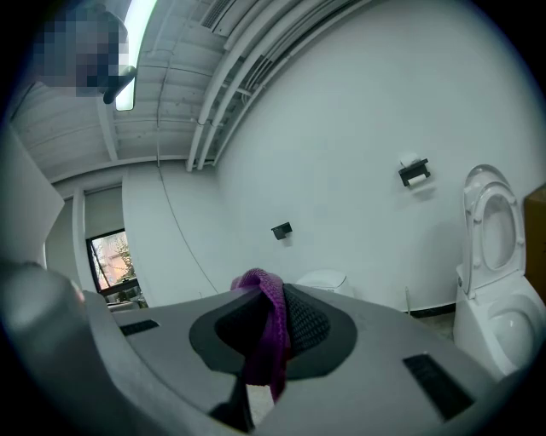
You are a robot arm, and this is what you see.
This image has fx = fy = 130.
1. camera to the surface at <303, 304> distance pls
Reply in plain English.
The surface at <303, 304> sits 7.3cm from the camera.
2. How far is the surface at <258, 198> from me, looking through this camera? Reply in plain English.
The camera sees the surface at <258, 198> at a depth of 153.9cm.
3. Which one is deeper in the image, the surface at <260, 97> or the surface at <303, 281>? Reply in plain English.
Seen from the camera, of the surface at <303, 281> and the surface at <260, 97> the further one is the surface at <260, 97>.
